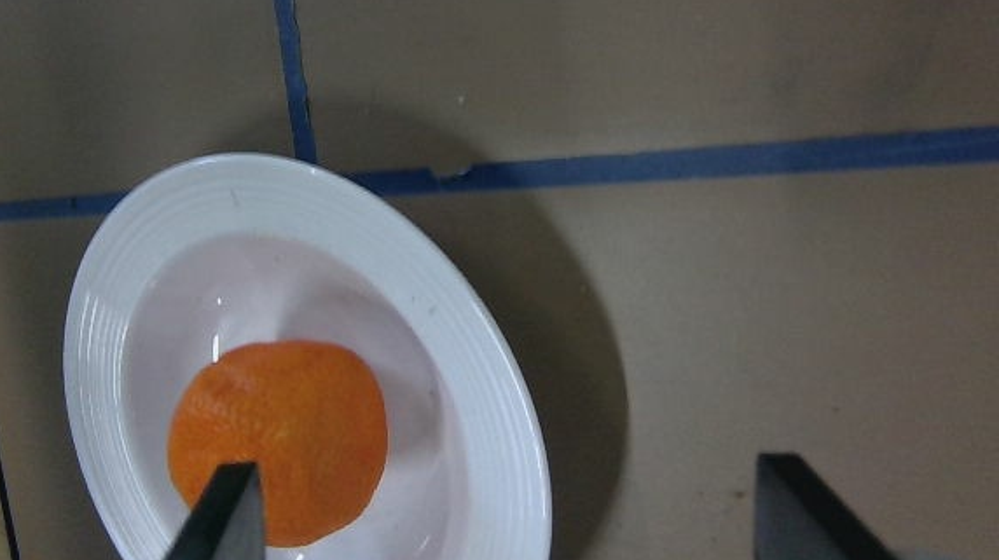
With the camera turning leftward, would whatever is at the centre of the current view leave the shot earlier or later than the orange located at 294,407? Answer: Earlier.
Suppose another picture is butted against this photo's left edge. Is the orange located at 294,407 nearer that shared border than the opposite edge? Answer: Yes.
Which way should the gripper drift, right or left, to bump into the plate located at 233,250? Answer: Left.
